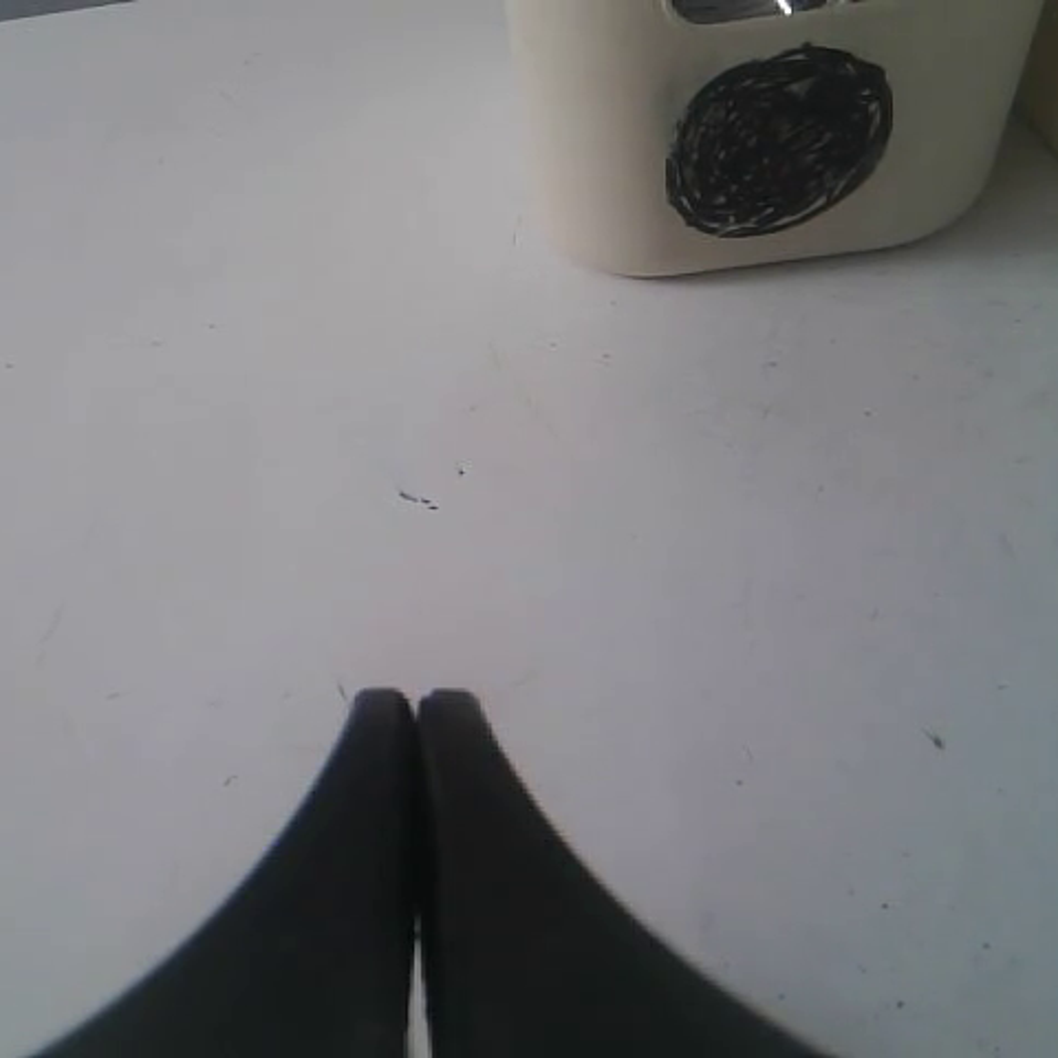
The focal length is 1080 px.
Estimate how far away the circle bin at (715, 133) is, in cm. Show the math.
Actual size ≈ 14.5 cm
Edge pixels: (532, 137), (999, 137)
Apparent size = 999 - 532 = 467 px
Depth = focal length · actual size / apparent size = 1080 · 14.5 / 467 = 33.5 cm
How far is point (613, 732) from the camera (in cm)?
25.5
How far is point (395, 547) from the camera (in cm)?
30.7
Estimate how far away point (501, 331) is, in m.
0.372
